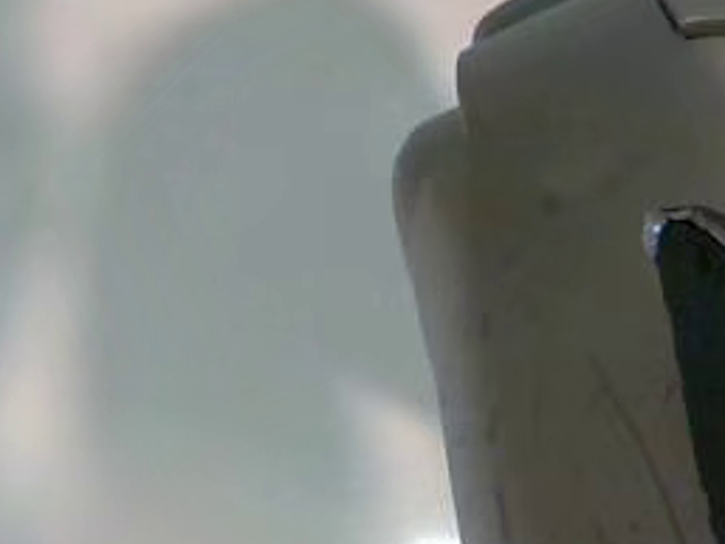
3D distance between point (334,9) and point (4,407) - 245 mm
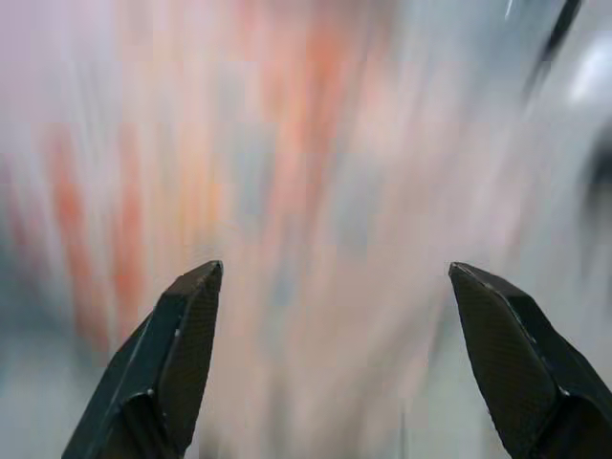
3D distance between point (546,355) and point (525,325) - 7 mm
